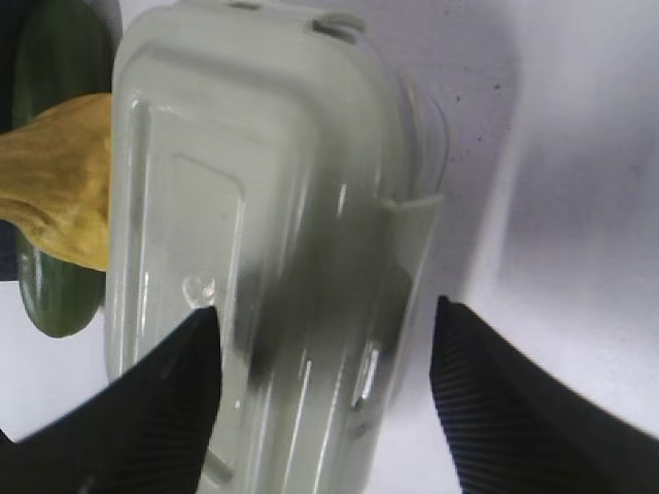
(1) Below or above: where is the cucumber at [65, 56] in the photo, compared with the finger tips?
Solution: above
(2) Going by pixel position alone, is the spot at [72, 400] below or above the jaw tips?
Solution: below
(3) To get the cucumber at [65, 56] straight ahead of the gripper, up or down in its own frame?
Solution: up
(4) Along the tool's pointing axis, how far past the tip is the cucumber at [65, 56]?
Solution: roughly 5.9 in
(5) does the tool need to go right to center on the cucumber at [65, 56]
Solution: no
